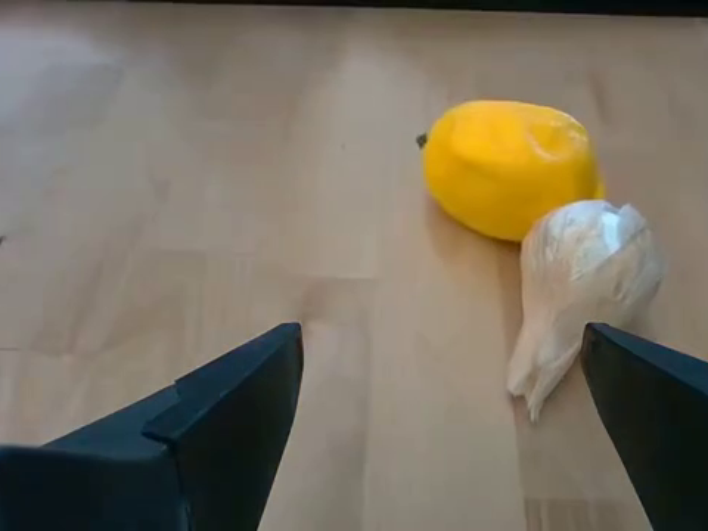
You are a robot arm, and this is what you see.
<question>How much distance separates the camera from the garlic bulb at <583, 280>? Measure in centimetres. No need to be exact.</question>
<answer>14 cm or so.</answer>
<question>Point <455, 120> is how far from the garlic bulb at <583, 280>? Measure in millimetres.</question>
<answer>I'd say 77 mm.</answer>
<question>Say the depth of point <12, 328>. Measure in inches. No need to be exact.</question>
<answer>7 in or so.</answer>
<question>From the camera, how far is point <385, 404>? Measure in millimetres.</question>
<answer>152 mm, roughly.</answer>
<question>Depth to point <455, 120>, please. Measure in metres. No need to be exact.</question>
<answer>Around 0.18 m.</answer>
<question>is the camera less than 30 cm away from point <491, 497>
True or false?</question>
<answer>true</answer>
